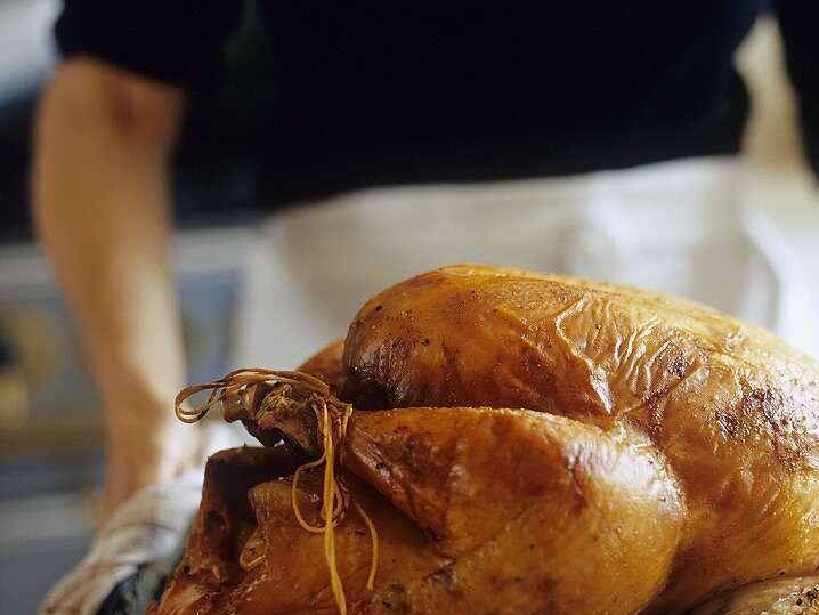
Operator: Length of the straight line joining the roast turkey at (534, 502) and the white kitchen towel at (118, 558)? Use millimetres. Roughly is fine. Digits only.
Robot: 244
Operator: farther from camera: the white kitchen towel at (118, 558) or the white apron?
Robot: white apron
